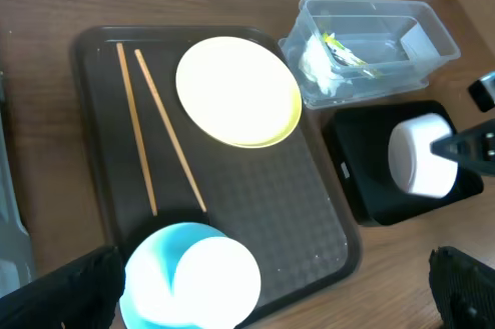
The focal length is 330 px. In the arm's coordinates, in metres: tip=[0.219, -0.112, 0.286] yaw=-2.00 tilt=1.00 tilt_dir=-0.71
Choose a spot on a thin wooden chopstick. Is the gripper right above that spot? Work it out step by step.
Thin wooden chopstick: pixel (137, 52)
Going straight down, the gripper lands at: (171, 298)
Offset right in the image ≈ -0.083 m
Offset up in the image ≈ 0.305 m
Image right, in the arm's axes = (cos(yaw), sin(yaw)) = (cos(-2.00), sin(-2.00)) = (-0.416, -0.909)
Image up, in the arm's axes = (-sin(yaw), cos(yaw)) = (0.909, -0.416)
Move = offset right × image right + offset up × image up = -0.083 × (-0.416, -0.909) + 0.305 × (0.909, -0.416) = (0.312, -0.051) m
New position = tip + move = (0.219, -0.112) + (0.312, -0.051) = (0.531, -0.163) m
Length of the move = √(0.312² + (-0.051)²) = 0.316 m
Lined up (within 0.02 m)? 0.316 ≥ 0.02, so no
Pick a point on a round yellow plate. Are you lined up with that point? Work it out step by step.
Round yellow plate: pixel (237, 89)
Going straight down, the gripper lands at: (171, 298)
Offset right in the image ≈ 0.060 m
Offset up in the image ≈ 0.286 m
Image right, in the arm's axes = (cos(yaw), sin(yaw)) = (cos(-2.00), sin(-2.00)) = (-0.416, -0.909)
Image up, in the arm's axes = (-sin(yaw), cos(yaw)) = (0.909, -0.416)
Move = offset right × image right + offset up × image up = 0.060 × (-0.416, -0.909) + 0.286 × (0.909, -0.416) = (0.235, -0.174) m
New position = tip + move = (0.219, -0.112) + (0.235, -0.174) = (0.454, -0.286) m
Length of the move = √(0.235² + (-0.174)²) = 0.292 m
Lined up (within 0.02 m)? 0.292 ≥ 0.02, so no
